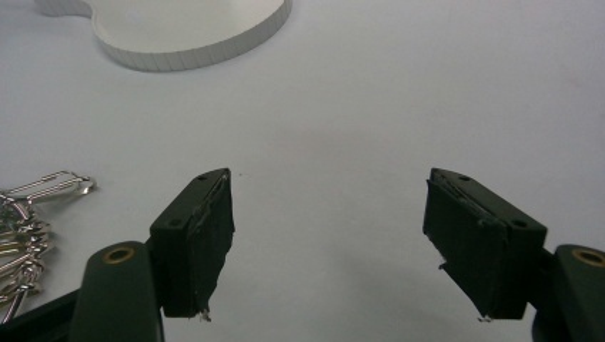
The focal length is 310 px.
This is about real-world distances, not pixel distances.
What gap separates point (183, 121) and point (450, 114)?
16.4 centimetres

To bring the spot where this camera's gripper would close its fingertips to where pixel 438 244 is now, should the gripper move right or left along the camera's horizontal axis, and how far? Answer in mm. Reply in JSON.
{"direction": "right", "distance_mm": 31}

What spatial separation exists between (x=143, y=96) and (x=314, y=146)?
13.0cm

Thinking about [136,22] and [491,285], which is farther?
[136,22]

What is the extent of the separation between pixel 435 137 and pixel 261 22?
153 mm

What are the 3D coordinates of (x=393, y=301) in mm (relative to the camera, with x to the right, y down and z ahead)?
(38, 54, 128)

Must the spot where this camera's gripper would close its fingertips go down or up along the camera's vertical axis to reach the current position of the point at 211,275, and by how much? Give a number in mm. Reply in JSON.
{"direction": "down", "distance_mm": 20}

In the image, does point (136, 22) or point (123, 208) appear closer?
point (123, 208)

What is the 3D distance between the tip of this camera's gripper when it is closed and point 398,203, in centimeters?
5.8

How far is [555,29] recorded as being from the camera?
22.3 cm

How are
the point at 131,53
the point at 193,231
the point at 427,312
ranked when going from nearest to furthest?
1. the point at 193,231
2. the point at 427,312
3. the point at 131,53

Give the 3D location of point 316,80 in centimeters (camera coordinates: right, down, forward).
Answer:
(1.0, -6.1, 21.1)

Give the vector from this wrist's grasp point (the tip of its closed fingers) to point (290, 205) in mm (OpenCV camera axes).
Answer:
(-15, 11, 45)

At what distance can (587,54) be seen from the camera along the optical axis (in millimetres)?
205

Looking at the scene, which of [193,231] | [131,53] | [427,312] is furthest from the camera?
[131,53]

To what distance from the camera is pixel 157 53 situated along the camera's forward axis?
0.22 meters

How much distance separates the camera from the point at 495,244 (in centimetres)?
6.8

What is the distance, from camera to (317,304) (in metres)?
0.13

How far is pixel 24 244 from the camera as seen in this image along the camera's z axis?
0.14 meters

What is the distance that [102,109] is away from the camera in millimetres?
211

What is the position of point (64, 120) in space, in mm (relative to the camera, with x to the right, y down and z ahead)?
(-160, -34, 207)

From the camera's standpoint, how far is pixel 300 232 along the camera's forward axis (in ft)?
0.49

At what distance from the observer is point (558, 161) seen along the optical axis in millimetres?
160

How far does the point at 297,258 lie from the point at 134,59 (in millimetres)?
193

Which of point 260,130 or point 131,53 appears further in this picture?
point 131,53

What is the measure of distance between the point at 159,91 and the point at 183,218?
177mm

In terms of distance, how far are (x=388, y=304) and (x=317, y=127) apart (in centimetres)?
10.3
